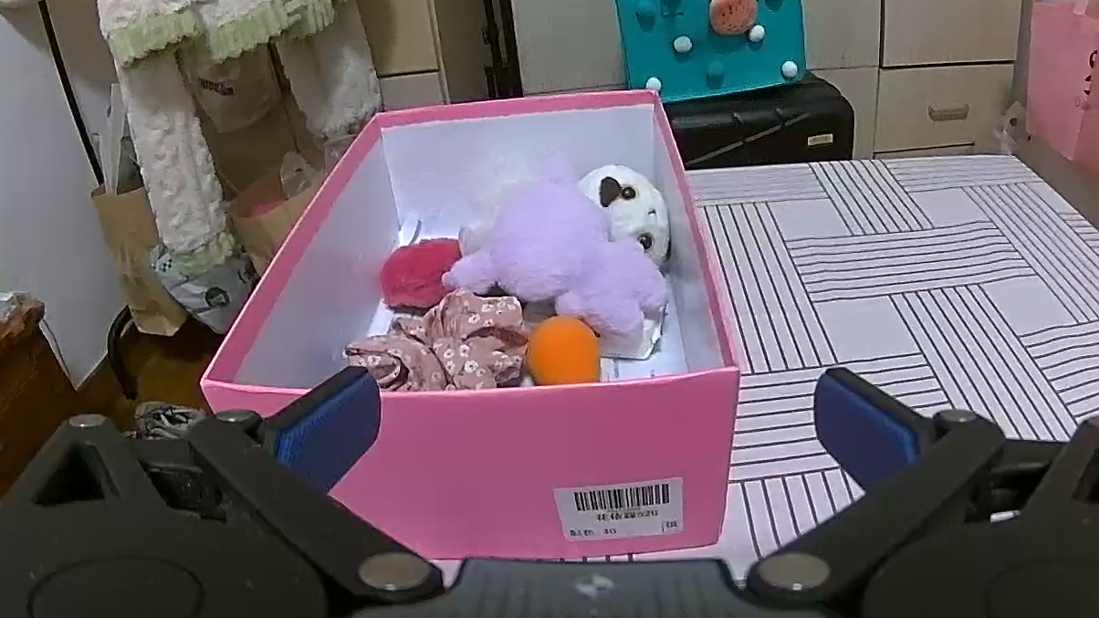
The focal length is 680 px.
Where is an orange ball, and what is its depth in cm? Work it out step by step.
Location: (562, 350)
Edge pixels: (526, 350), (600, 350)
Size in the image = 600 - 526 = 74 px
Actual size ≈ 3.9 cm
Distance = focal length * actual size / size in the image = 680 * 3.9 / 74 = 35.8 cm
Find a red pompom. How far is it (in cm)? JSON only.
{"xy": [421, 273], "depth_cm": 42.3}
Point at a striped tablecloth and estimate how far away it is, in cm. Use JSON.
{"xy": [948, 273], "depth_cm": 43.1}
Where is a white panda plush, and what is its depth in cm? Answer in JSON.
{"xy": [633, 204], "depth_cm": 41.2}
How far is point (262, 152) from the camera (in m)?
1.36
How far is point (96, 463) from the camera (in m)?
0.08
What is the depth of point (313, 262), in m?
0.35
